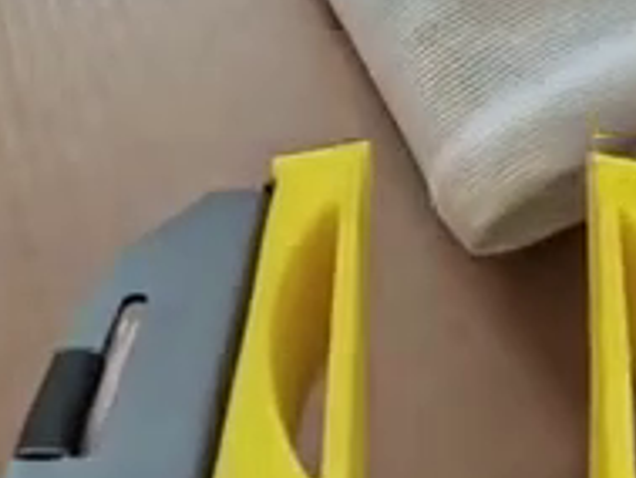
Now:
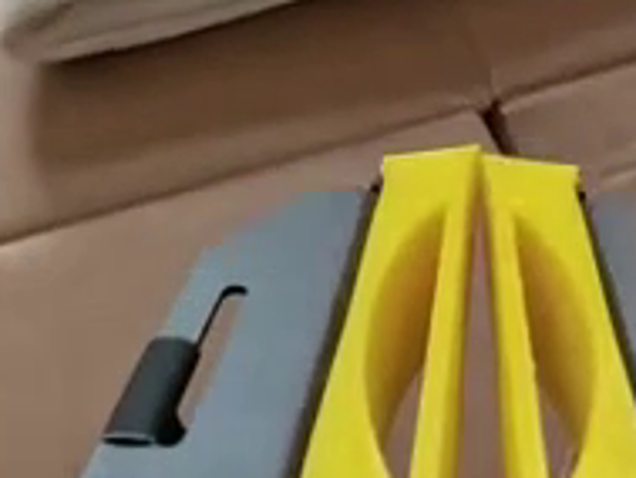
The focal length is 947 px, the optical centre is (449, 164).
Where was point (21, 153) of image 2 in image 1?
[528, 385]
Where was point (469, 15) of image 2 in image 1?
out of view
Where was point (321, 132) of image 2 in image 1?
out of view
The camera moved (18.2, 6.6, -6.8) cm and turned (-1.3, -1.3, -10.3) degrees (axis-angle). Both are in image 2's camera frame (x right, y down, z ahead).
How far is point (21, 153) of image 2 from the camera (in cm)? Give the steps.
Match in image 1: (528, 385)
Lens distortion: too large to triangulate
Depth: about 34.2 cm
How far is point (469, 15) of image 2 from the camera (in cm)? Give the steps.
Match in image 1: out of view, so can't triangulate
Depth: about 38.0 cm
